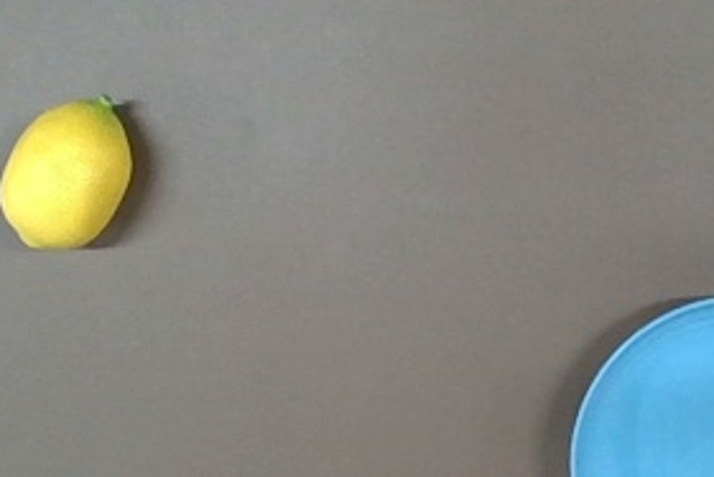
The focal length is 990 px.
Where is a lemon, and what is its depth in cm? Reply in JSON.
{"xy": [67, 172], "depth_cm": 53.6}
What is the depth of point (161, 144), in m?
0.584
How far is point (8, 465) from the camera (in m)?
0.614
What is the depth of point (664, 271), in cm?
59.2
